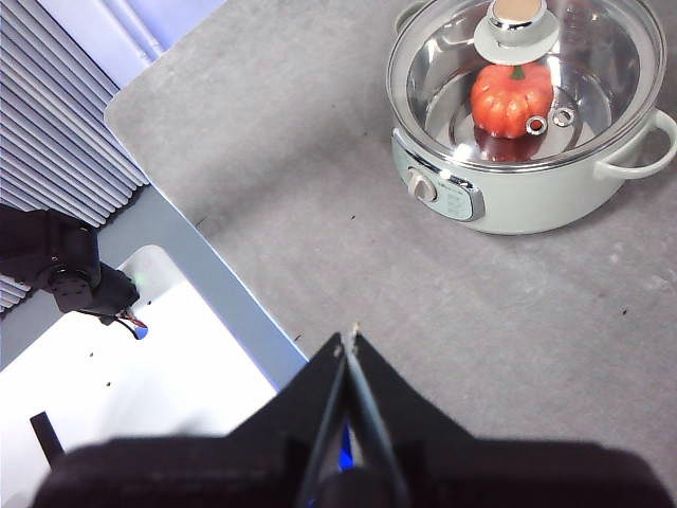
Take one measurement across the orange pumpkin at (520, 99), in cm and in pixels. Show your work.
Real size ≈ 7.8 cm
Endpoints: (471, 103), (552, 98)
Size in the image = √((552 − 471)² + (103 − 98)²) = 81 px
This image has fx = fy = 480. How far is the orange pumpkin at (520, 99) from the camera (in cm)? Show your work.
Depth = focal length × real size / size in the image = 480 × 7.8 / 81 = 46.2 cm
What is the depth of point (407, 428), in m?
0.082
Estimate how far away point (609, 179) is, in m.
0.430
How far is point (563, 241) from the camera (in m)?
0.496
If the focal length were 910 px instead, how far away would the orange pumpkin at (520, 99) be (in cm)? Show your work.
Depth = focal length × real size / size in the image = 910 × 7.8 / 81 = 87.6 cm
